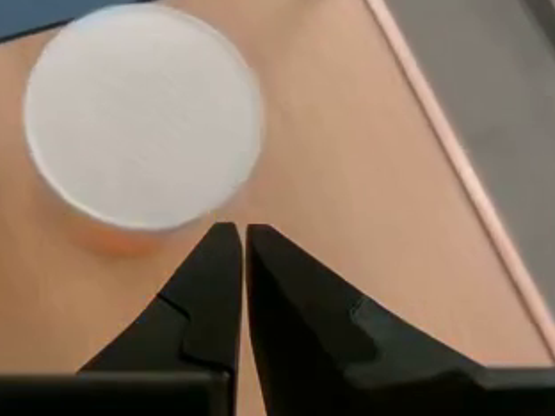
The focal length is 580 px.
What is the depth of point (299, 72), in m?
0.192
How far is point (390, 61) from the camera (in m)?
0.200
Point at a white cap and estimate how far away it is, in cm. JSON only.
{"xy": [201, 203], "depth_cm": 10.5}
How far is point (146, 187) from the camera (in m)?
0.105
